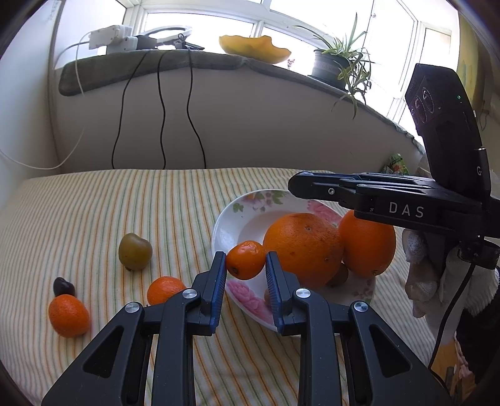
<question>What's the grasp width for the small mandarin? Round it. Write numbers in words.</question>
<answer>Three centimetres</answer>
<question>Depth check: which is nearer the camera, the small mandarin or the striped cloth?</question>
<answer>The small mandarin</answer>
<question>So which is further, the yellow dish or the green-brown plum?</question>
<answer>The yellow dish</answer>
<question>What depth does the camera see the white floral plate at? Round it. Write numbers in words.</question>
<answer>Twenty-one centimetres</answer>
